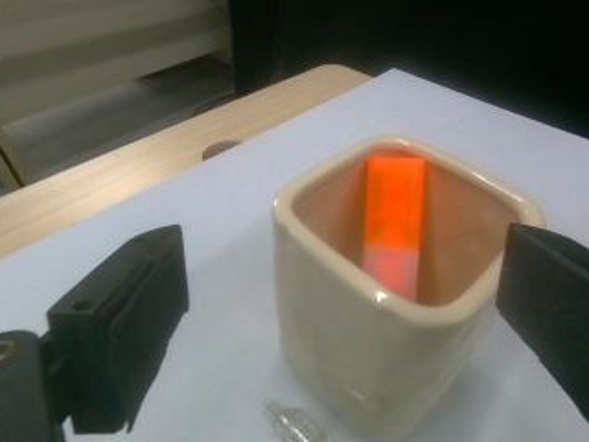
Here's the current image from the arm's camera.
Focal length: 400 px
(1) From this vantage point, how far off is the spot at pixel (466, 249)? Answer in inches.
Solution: 7.0 in
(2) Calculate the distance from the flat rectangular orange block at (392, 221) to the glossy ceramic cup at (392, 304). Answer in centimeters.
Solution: 6.7 cm
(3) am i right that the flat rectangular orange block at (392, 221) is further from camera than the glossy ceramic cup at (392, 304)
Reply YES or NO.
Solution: YES
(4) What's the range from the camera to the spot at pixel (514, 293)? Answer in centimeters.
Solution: 9.0 cm
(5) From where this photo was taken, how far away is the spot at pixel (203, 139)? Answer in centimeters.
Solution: 41.5 cm
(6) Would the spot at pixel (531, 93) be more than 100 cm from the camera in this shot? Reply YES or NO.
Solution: NO
